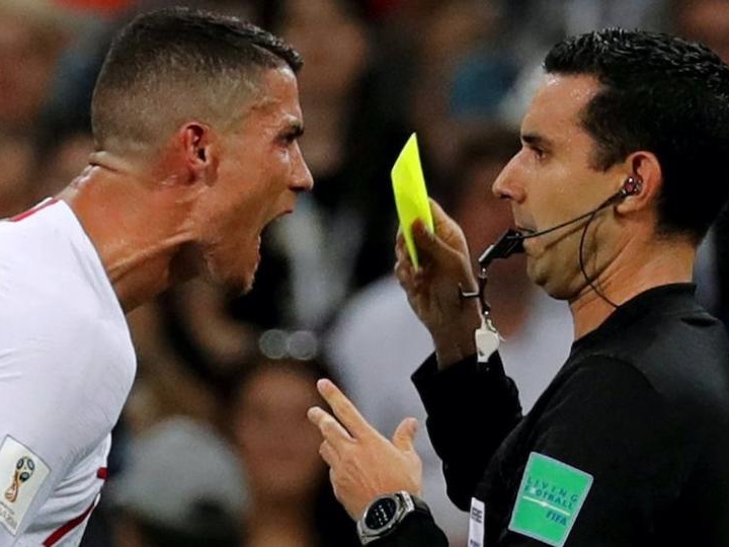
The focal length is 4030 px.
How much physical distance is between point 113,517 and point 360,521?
467 cm

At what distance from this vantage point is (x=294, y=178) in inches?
295

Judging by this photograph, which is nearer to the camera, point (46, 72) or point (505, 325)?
point (505, 325)

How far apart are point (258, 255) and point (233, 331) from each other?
206 inches

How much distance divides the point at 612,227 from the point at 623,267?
0.07 metres

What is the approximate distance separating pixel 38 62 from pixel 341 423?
692 centimetres

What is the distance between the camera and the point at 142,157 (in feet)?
23.4

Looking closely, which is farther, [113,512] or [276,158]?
[113,512]

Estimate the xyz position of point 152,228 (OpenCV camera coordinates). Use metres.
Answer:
(-0.37, -0.08, 7.11)

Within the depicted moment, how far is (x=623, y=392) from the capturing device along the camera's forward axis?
631 centimetres

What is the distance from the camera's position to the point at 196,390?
12.5 metres

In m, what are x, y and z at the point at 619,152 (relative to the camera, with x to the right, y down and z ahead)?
(0.42, -0.20, 6.73)

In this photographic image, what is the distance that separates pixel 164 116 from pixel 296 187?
44 centimetres

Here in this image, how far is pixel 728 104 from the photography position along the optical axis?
6778 millimetres

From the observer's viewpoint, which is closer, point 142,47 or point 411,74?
point 142,47

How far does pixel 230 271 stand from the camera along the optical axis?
24.4 ft

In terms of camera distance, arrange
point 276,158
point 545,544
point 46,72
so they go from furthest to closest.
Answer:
point 46,72
point 276,158
point 545,544

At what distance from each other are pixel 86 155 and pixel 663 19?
9.93 feet

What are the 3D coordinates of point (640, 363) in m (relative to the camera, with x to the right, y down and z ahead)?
(0.44, 0.14, 6.37)

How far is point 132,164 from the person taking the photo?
7131 mm

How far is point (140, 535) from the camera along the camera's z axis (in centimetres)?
1129

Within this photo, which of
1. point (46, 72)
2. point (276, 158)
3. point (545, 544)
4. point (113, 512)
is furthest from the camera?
point (46, 72)

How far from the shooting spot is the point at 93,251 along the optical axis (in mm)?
6854
